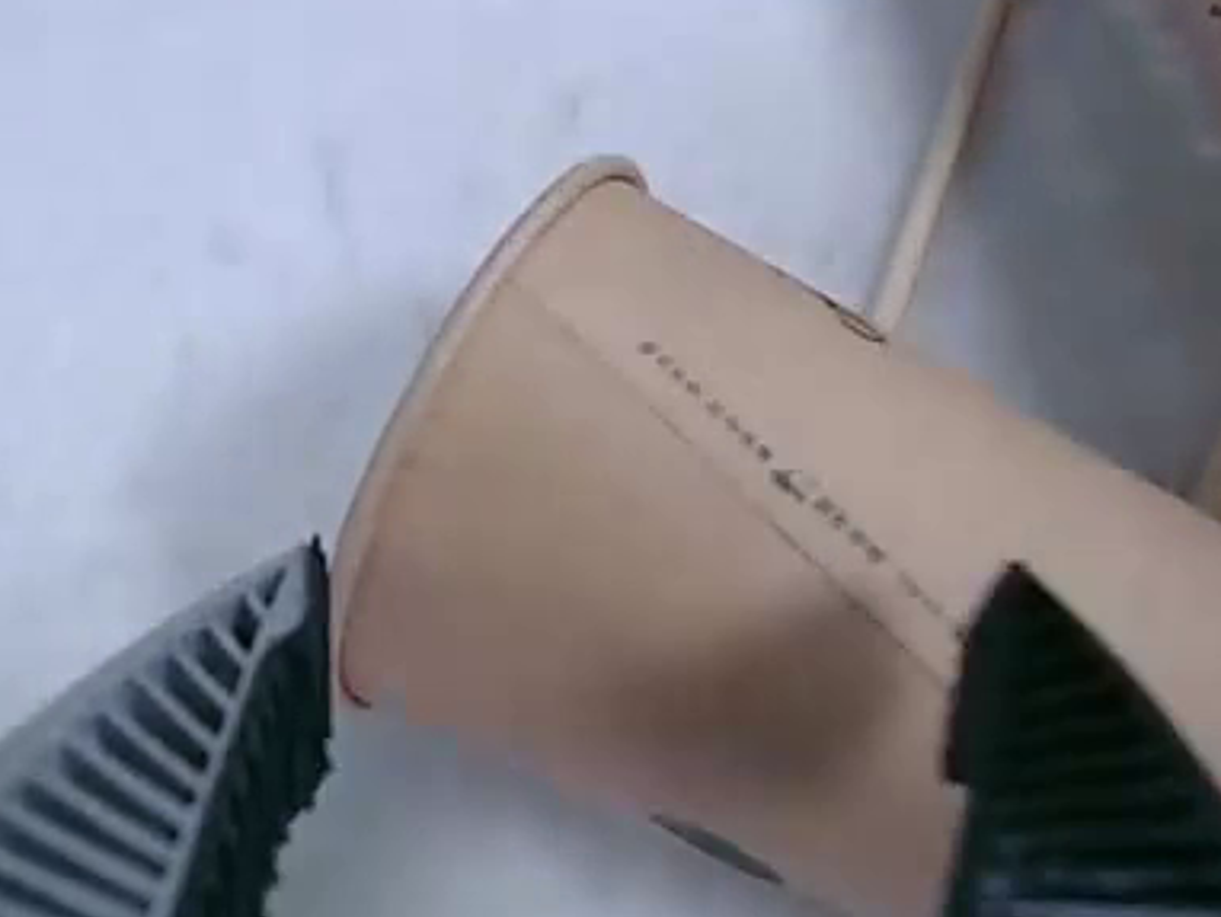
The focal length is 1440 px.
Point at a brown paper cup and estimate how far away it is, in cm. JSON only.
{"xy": [679, 538], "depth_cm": 15.1}
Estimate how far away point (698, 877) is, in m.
0.197
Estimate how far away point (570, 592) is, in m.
0.154
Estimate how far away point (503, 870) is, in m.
0.203
